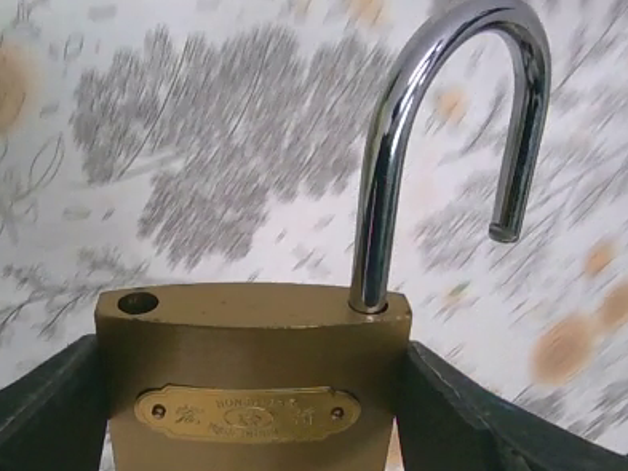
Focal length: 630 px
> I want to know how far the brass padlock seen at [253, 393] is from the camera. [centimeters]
12.9 centimeters
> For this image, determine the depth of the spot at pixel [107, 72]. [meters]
0.213 meters
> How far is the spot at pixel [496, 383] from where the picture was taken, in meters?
0.337 meters
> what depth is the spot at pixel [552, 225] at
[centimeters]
32.0 centimeters
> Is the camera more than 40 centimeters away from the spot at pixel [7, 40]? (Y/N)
N
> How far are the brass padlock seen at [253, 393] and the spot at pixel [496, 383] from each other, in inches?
9.4 inches
